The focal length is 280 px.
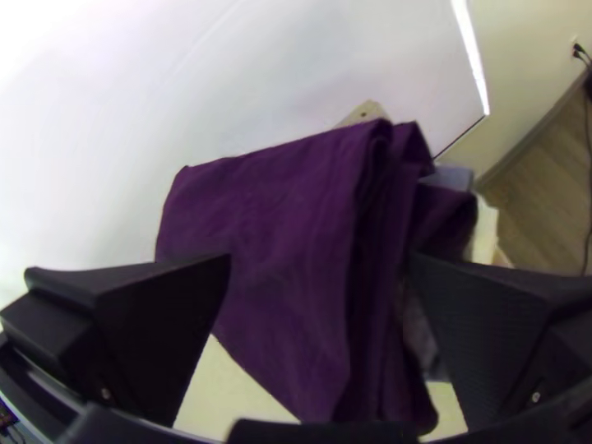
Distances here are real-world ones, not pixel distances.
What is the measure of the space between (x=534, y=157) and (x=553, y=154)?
10.0 centimetres

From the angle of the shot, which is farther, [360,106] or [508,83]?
[508,83]

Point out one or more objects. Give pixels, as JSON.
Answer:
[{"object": "purple cloth", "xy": [283, 205]}]

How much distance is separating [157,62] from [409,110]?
0.469m

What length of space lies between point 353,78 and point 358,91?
0.029 metres

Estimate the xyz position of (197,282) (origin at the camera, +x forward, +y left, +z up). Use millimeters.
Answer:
(79, 29, -18)

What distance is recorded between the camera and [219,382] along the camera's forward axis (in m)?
0.382

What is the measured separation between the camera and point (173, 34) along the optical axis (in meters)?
0.281

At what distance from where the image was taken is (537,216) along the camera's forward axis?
79.3 cm

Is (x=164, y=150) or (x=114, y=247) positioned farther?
(x=114, y=247)

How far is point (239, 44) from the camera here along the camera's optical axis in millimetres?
323

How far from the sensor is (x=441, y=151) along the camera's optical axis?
0.655 meters

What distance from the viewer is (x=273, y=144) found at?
475 mm

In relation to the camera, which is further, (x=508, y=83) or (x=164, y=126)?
(x=508, y=83)

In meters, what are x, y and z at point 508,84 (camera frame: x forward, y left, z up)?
(0.511, -0.547, 0.344)

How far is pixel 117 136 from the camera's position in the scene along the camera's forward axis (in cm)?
36.5

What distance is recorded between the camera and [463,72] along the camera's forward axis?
456mm

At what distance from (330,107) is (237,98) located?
0.161 metres
